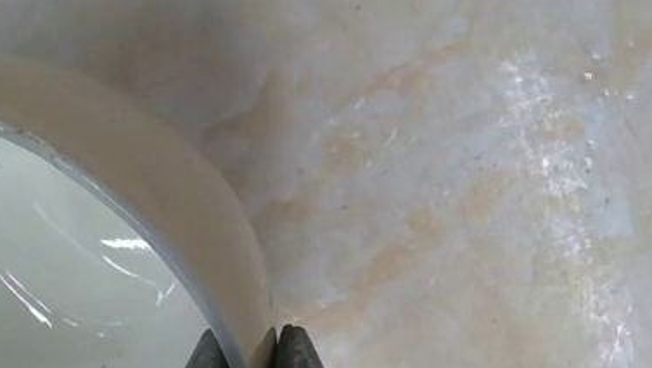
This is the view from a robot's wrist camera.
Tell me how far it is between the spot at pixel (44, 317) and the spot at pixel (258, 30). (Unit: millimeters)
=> 95mm
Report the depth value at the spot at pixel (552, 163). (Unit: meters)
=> 0.210m
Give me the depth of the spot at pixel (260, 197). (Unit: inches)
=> 8.5in
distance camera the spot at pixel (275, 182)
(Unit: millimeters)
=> 214mm
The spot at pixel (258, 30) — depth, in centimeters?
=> 20.9cm
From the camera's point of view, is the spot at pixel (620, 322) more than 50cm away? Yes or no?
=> no
